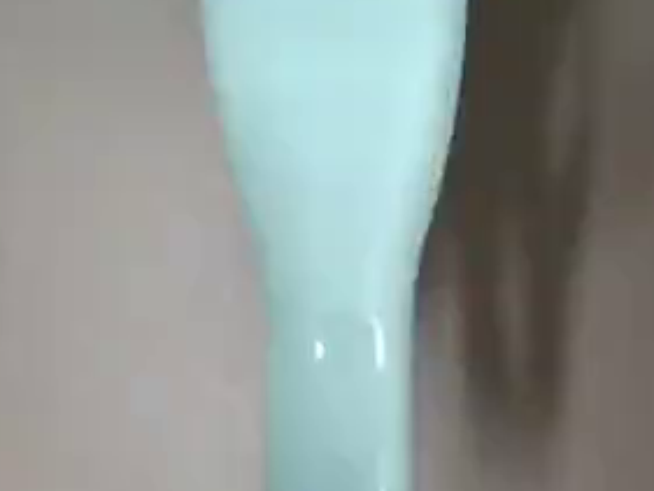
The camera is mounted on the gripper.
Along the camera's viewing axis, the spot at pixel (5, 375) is 25.6 cm out.
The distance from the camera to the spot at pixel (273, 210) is 13.4 cm.
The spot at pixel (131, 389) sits 25.1 cm from the camera.
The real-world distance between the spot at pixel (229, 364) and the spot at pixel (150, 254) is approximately 3.6 cm.
